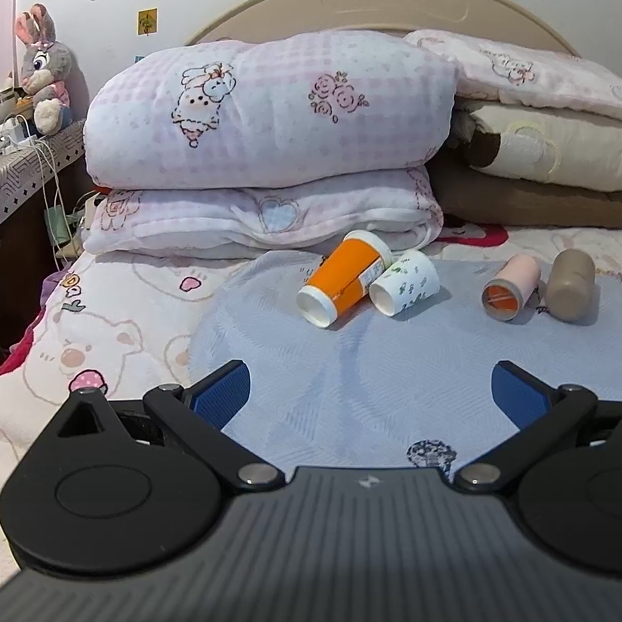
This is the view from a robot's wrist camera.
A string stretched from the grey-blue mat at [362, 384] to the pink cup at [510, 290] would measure 234 millimetres.
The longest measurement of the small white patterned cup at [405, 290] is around 99 millimetres.
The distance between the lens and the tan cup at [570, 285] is 485 millimetres.
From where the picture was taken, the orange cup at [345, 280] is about 495 millimetres away.
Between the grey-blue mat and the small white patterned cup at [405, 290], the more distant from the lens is the small white patterned cup.
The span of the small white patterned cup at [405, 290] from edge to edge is 63 millimetres.
